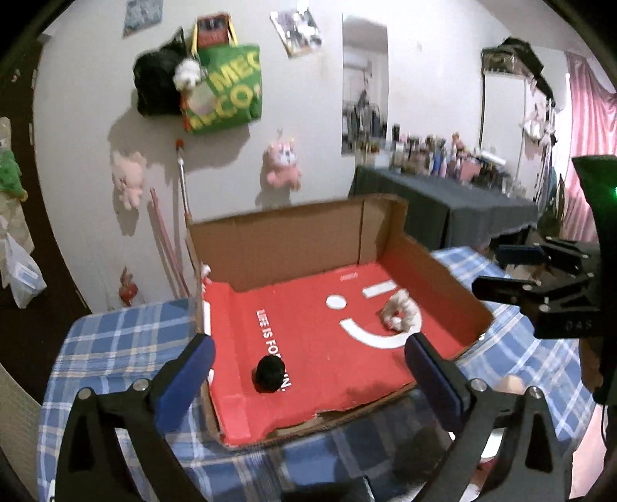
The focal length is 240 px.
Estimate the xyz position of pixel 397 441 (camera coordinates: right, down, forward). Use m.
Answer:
(0.094, 0.185, 0.191)

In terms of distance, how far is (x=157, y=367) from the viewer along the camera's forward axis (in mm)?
258

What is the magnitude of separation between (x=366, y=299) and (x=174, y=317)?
12.62 inches

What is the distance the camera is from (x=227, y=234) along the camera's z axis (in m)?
0.332

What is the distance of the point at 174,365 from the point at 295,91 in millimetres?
1214

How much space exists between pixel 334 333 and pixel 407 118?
1.420 meters

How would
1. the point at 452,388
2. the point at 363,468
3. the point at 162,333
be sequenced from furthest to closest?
the point at 162,333 > the point at 363,468 > the point at 452,388

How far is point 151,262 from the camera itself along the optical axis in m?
1.106

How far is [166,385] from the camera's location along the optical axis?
6.5 centimetres

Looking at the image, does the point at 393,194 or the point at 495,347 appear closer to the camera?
the point at 495,347

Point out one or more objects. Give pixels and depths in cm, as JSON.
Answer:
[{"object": "red-lined cardboard box", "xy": [309, 309], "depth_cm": 36.2}]

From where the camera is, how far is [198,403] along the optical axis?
22.5cm

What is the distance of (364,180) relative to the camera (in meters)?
1.182

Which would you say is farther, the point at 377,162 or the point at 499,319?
the point at 377,162

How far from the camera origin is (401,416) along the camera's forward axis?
0.693ft

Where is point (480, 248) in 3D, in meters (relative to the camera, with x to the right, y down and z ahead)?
(1.055, -0.118, 1.187)

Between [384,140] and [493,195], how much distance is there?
70.5 cm

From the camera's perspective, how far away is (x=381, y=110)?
1.084m
